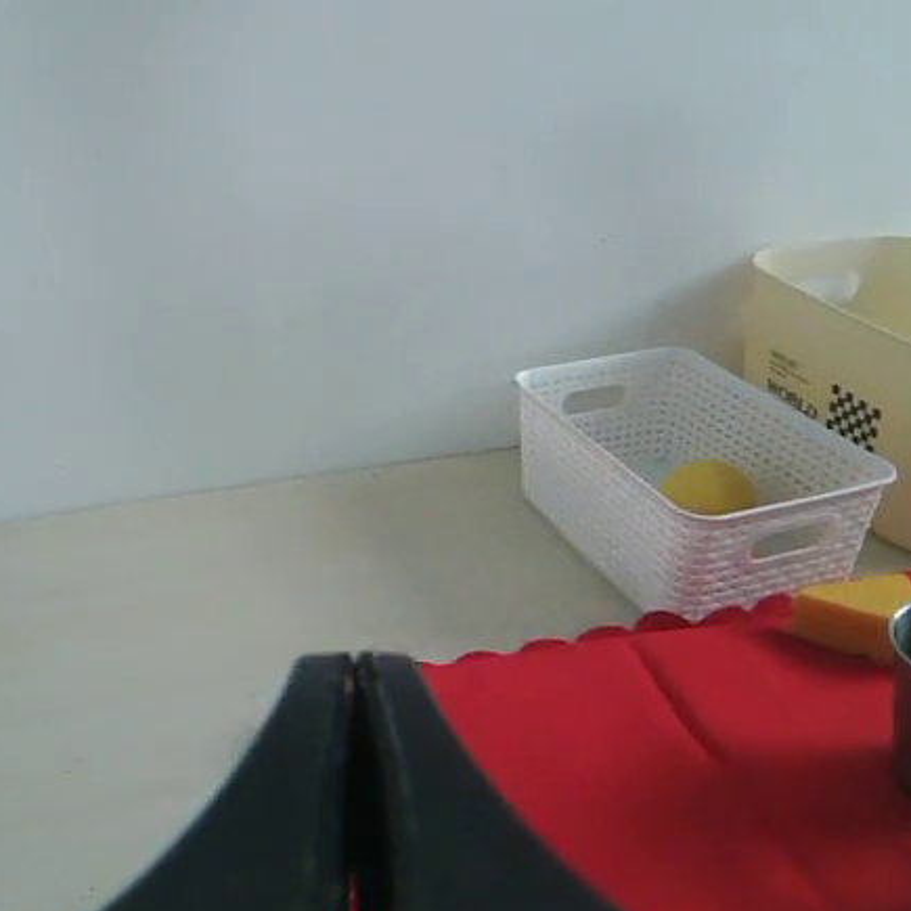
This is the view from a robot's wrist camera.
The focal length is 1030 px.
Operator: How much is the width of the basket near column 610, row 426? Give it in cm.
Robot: For the basket near column 610, row 426, the width is 22.4 cm.
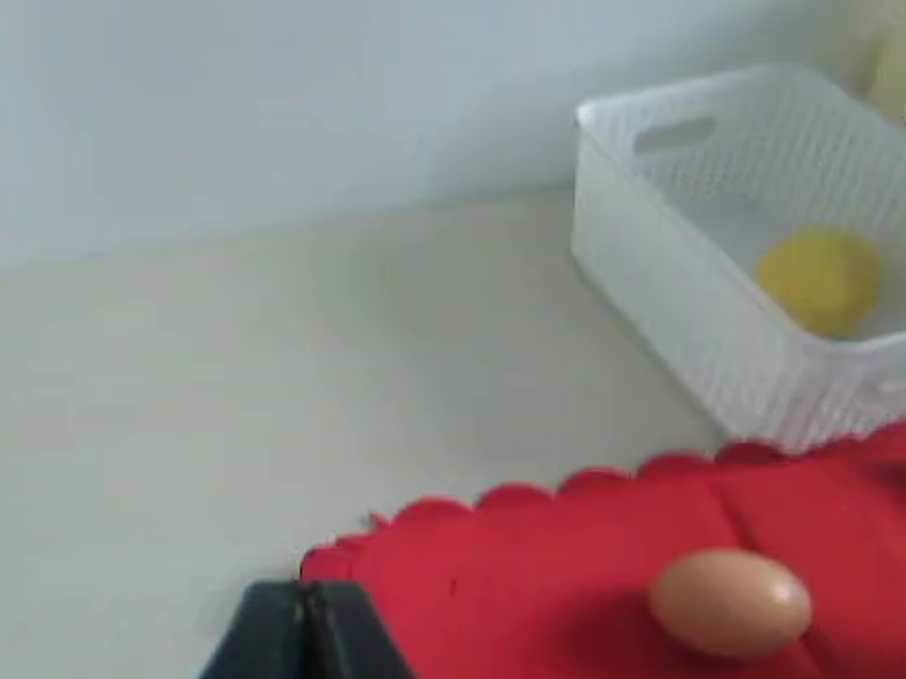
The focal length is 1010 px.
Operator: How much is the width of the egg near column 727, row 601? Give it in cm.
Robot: For the egg near column 727, row 601, the width is 4.0 cm.
